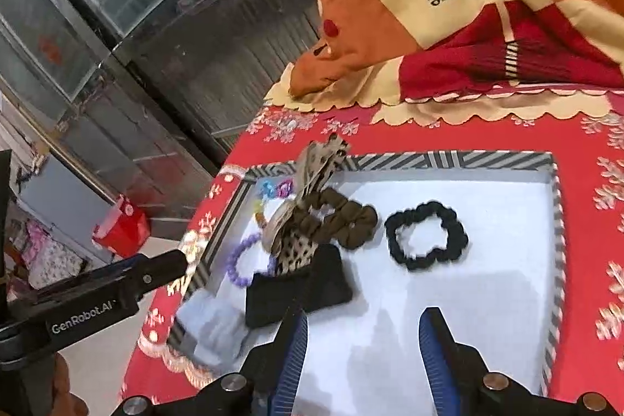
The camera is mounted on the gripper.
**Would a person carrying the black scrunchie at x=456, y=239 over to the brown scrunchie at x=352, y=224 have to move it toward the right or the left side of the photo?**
left

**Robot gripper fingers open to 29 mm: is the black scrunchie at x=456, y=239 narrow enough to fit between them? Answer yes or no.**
no

